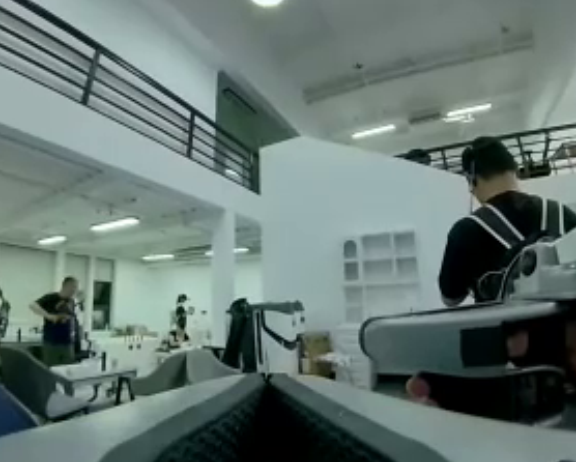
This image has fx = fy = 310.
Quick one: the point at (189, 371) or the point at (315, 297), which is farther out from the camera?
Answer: The point at (315, 297).
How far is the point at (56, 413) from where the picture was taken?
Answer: 1.75 metres.
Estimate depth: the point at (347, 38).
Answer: 7.20 metres.
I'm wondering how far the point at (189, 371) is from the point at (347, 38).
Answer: 8.14 metres.
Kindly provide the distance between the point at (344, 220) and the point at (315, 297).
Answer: 1.42 metres.
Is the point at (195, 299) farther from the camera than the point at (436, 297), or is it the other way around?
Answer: The point at (195, 299).
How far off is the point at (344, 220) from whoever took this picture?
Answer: 5.42 metres.
